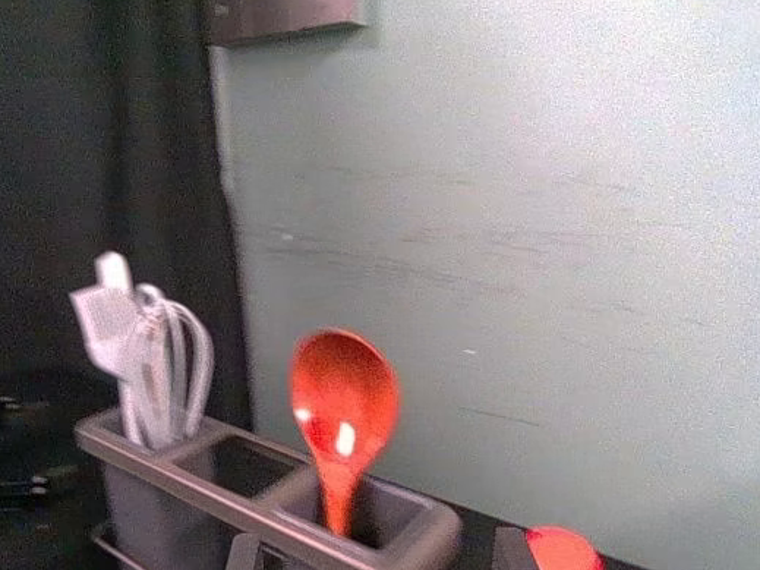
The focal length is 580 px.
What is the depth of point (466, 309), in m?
0.814
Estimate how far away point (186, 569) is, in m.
0.360
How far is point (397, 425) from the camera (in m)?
0.939
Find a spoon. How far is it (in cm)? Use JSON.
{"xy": [344, 383], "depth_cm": 29.0}
